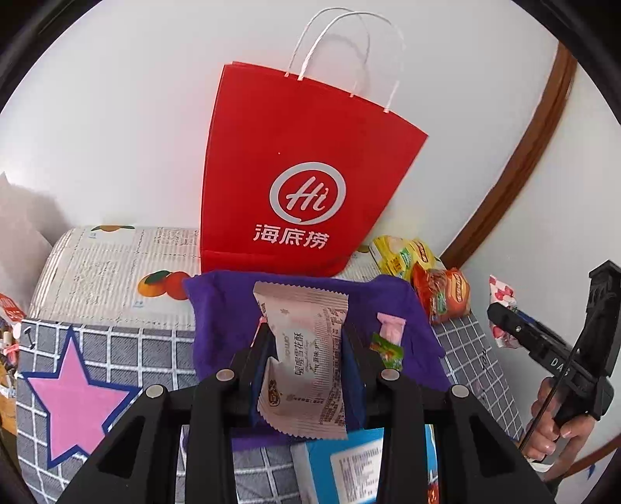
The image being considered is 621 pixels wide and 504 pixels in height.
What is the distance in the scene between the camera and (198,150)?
0.280m

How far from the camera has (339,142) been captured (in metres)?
0.207

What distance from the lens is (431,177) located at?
16.86 inches

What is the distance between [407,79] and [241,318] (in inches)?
16.86

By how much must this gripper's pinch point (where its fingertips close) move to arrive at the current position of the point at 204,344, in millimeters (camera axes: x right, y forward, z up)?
(-107, 94, -45)

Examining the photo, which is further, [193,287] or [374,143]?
[193,287]

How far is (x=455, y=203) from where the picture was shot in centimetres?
51.3

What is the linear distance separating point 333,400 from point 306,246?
0.787 ft

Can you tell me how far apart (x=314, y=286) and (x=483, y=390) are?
408 mm

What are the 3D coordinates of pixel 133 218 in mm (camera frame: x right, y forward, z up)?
(-292, 318, 86)

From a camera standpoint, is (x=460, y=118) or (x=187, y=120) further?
(x=460, y=118)

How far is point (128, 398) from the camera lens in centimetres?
17.3

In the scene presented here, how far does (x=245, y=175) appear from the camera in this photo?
217 millimetres

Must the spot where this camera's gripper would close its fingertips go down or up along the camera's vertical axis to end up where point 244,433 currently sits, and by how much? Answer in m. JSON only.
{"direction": "down", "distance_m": 0.121}

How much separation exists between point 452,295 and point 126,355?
0.548m

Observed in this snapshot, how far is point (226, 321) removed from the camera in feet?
0.882

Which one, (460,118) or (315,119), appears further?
(460,118)

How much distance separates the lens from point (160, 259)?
31.0 centimetres

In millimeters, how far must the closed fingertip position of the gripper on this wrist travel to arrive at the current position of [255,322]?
177

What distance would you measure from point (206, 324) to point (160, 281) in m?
0.113

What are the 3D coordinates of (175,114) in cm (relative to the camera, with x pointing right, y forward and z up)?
(-17.2, 22.8, 20.2)

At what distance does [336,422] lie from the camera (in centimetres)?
9.1

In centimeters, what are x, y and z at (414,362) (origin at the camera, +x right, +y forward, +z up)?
(17.2, 33.1, -14.9)

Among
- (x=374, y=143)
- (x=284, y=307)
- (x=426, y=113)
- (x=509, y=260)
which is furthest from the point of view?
(x=509, y=260)

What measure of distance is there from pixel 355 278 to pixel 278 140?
0.293 meters

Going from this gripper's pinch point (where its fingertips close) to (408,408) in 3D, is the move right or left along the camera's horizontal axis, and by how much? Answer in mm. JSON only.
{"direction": "right", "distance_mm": 30}

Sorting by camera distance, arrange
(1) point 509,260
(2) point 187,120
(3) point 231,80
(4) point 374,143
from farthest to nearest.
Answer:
(1) point 509,260 → (2) point 187,120 → (4) point 374,143 → (3) point 231,80
